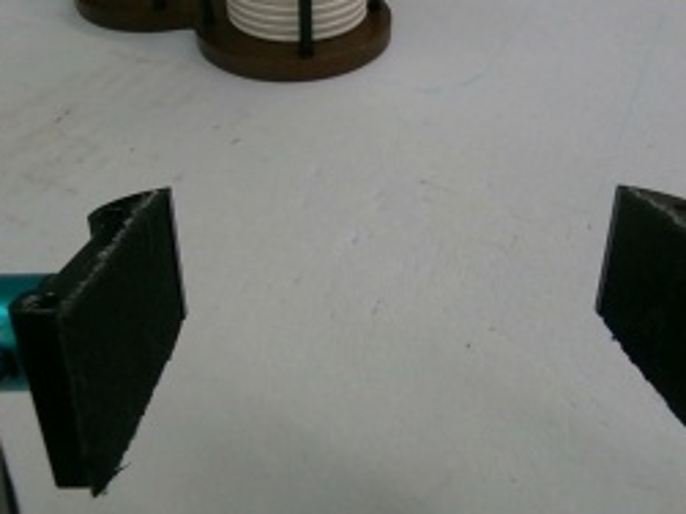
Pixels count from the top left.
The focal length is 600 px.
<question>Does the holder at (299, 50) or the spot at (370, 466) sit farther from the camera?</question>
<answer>The holder at (299, 50)</answer>
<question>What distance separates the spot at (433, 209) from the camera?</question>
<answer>~9.0in</answer>
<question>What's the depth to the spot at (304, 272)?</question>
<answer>~8.1in</answer>
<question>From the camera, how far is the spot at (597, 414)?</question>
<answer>~6.5in</answer>
